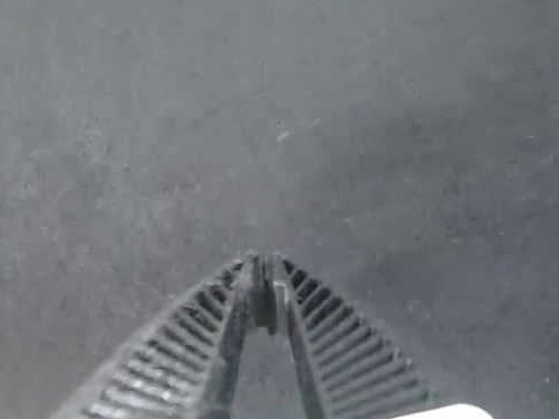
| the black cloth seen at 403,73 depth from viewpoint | 6 inches |
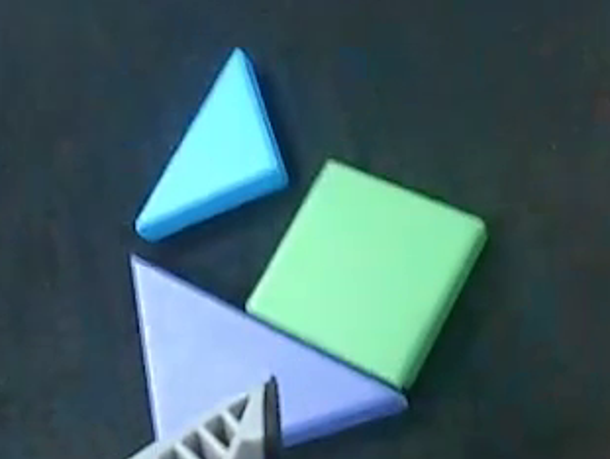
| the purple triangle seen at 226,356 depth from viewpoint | 6 inches |
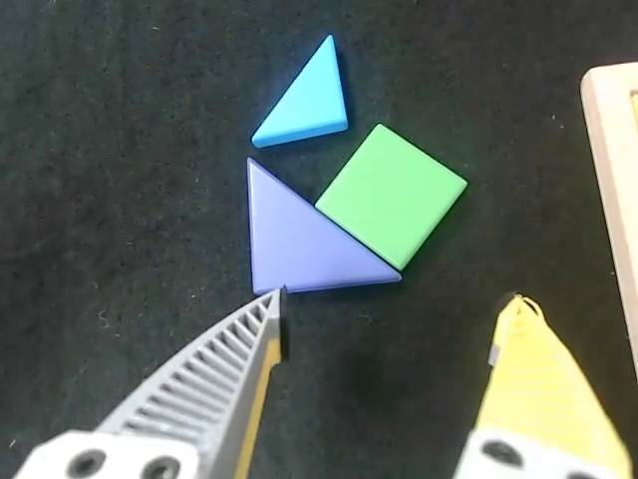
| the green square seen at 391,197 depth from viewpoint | 6 inches |
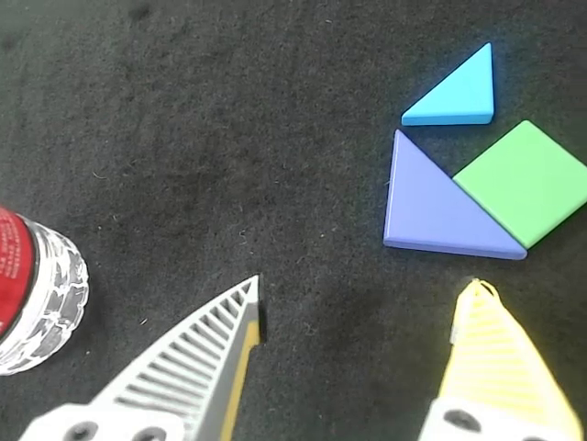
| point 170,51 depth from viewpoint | 8 inches |
